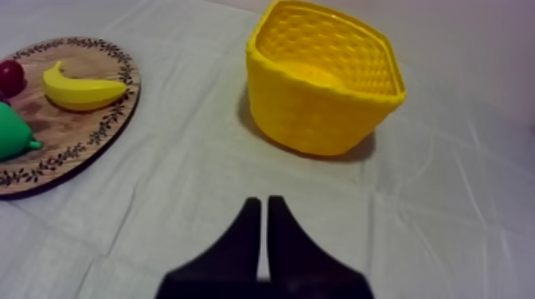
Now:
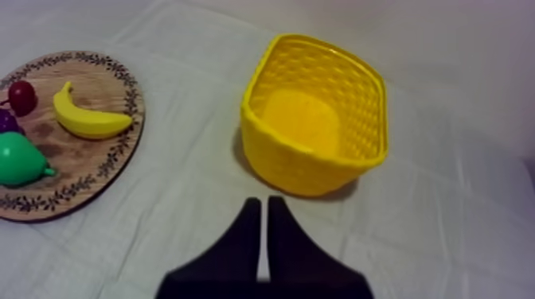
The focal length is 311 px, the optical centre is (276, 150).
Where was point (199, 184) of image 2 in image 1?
[203, 149]
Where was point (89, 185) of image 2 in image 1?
[78, 153]
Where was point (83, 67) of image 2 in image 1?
[75, 51]
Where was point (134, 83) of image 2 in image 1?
[129, 59]
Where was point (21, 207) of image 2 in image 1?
[1, 182]
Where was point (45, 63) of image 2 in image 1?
[36, 50]
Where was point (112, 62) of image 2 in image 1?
[105, 44]
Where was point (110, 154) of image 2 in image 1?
[102, 123]
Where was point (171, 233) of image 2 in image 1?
[172, 200]
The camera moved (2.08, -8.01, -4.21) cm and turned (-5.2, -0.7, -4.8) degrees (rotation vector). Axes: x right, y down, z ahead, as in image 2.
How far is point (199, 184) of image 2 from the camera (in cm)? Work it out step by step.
Match in image 1: (203, 149)
Lens distortion: small
Without the rotation = (203, 149) rotated by (5.2, 0.7, 4.8) degrees = (208, 115)
Disparity in y = 115 - 184 = -69 px
Pixels from centre = 115 - 150 = -35 px
Depth = (focal length * move down - pixels from centre * move ahead) / disparity = (311 * (-8.01) - (-35) * (-4.21)) / (-69) = (-2491.11 - 147.35) / (-69) = -2638.46 / (-69) = 38.2 cm
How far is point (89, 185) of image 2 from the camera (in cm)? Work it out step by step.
Match in image 1: (78, 153)
Lens distortion: too large to triangulate
Estimated depth ~ 31.7 cm
